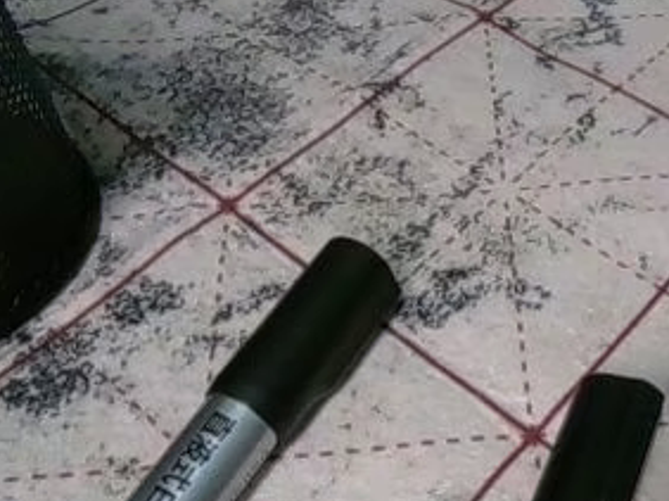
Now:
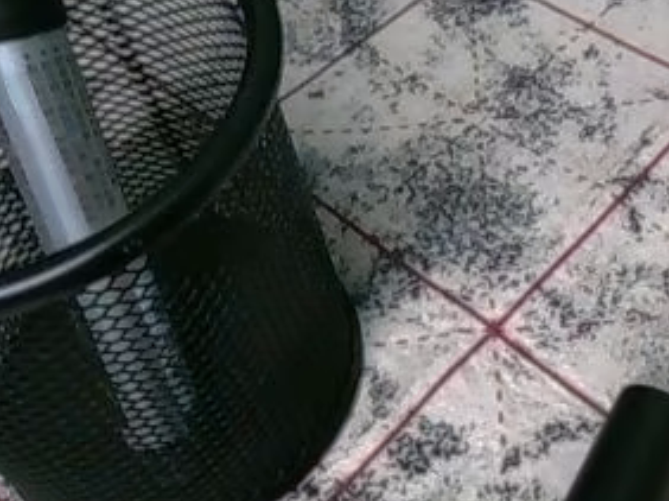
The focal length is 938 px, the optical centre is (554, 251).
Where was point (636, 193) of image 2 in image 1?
[385, 96]
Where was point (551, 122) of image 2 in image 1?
[319, 38]
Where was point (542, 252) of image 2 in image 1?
[285, 142]
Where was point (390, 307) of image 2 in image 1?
[133, 186]
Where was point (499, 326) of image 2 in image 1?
[233, 203]
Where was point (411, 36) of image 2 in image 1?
out of view
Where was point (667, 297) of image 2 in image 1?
[399, 183]
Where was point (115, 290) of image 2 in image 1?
out of view
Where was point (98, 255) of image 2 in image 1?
out of view
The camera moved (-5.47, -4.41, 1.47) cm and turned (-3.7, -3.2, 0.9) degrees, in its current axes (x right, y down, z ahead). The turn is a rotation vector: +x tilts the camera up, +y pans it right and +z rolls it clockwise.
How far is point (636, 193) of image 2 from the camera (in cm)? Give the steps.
Same point in image 1: (385, 96)
Lens distortion: small
Without the rotation = (385, 96) rotated by (3.7, 3.2, -0.9) degrees = (434, 37)
Parallax in x = 434 − 636 = -202 px
Pixels from centre = 434 − 554 = -120 px
Depth = (focal length × move right − pixels from centre × move ahead) / parallax = (938 × (-5.47) − (-120) × 1.47) / (-202) = (-5130.86 − (-176.4)) / (-202) = -4954.46 / (-202) = 24.5 cm
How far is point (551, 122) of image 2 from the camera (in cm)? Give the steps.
Same point in image 1: (319, 38)
Lens distortion: small
Without the rotation = (319, 38) rotated by (3.7, 3.2, -0.9) degrees = (367, -20)
Parallax in x = 367 − 551 = -184 px
Pixels from centre = 367 − 554 = -187 px
Depth = (focal length × move right − pixels from centre × move ahead) / parallax = (938 × (-5.47) − (-187) × 1.47) / (-184) = (-5130.86 − (-274.89)) / (-184) = -4855.97 / (-184) = 26.4 cm
